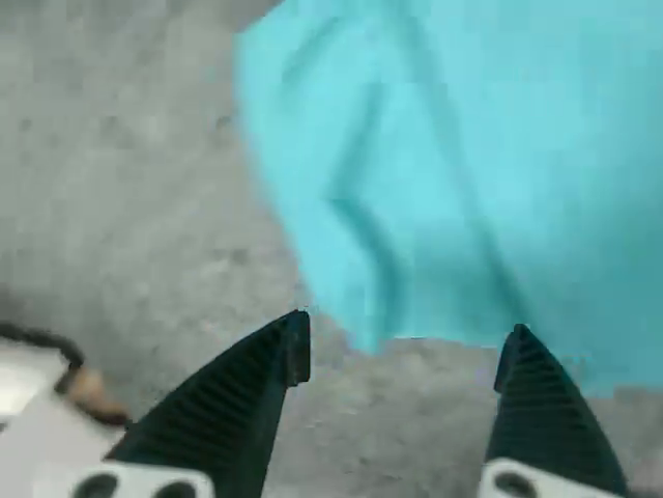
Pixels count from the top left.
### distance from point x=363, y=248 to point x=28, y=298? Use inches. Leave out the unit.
5.9

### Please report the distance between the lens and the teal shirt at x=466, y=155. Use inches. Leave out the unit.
6.1

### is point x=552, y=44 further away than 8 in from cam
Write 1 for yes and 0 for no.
0

